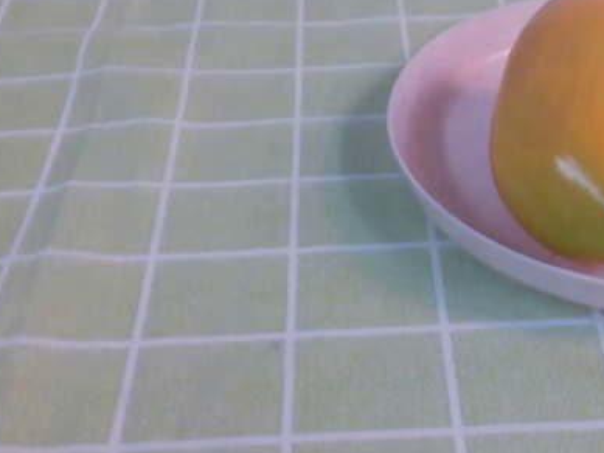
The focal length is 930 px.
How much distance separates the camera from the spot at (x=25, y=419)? The depth is 0.276 metres.
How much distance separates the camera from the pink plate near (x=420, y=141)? The depth is 0.351 metres.
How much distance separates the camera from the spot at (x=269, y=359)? The depth is 0.284 metres.
